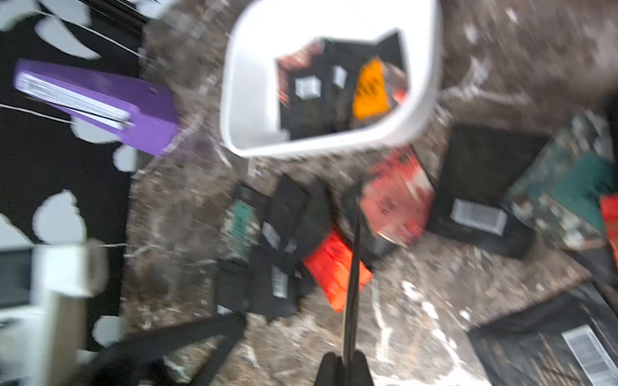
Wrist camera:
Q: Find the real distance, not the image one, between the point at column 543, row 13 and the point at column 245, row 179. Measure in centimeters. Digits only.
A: 35.8
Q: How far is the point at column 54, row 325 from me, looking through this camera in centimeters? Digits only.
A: 16.1
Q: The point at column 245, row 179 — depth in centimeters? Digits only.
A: 41.3
